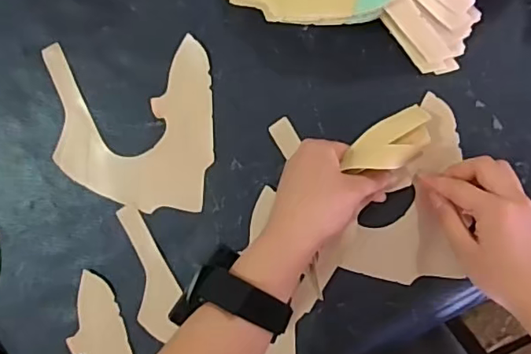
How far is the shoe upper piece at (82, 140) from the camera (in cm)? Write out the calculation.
Endpoints: (188, 33), (188, 211)
Actual size ≈ 16.2 cm
Apparent size = 211 − 33 = 178 px
Focal length ≈ 530 px
Distance from the camera = focal length × actual size ÷ apparent size = 530 × 16.2 ÷ 178 = 48.2 cm
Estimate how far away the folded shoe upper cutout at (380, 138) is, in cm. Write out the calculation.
Endpoints: (345, 172), (422, 108)
Actual size ≈ 8.2 cm
Apparent size = √((422 − 345)² + (172 − 108)²) = 100 px
Distance from the camera = focal length × actual size ÷ apparent size = 530 × 8.2 ÷ 100 = 43.5 cm
